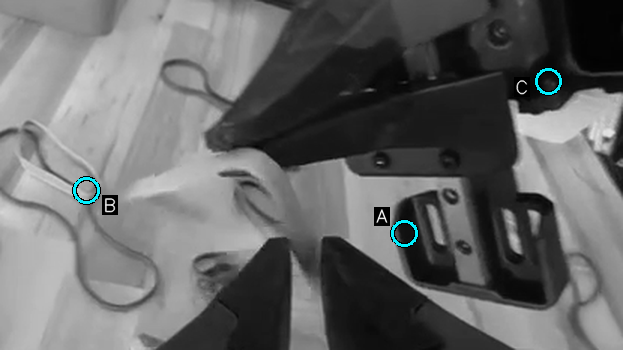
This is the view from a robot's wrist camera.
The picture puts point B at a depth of 29.6 cm.
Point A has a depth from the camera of 19.5 cm.
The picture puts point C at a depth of 15.0 cm.
